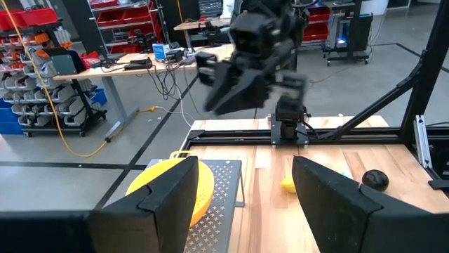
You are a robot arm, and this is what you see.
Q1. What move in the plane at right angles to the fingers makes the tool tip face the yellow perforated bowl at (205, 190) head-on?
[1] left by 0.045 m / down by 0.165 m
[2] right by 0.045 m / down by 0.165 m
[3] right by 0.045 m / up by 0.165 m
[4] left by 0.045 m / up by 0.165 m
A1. 1

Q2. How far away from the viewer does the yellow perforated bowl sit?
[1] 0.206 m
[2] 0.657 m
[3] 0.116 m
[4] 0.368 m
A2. 4

